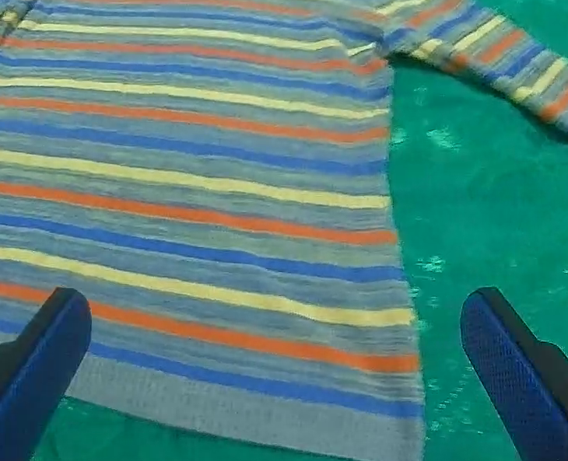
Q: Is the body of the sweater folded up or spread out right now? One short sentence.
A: The body of the sweater is spread out flat.
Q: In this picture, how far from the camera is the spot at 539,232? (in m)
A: Judging by eye, the spot at 539,232 is 0.307m from the camera.
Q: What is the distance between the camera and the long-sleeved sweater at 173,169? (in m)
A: The camera sees the long-sleeved sweater at 173,169 at a depth of 0.333m.
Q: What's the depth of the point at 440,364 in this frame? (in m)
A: In camera coordinates, the point at 440,364 has a depth of 0.265m.
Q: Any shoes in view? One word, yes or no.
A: No
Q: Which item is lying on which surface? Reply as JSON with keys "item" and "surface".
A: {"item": "striped sweater", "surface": "green surface"}
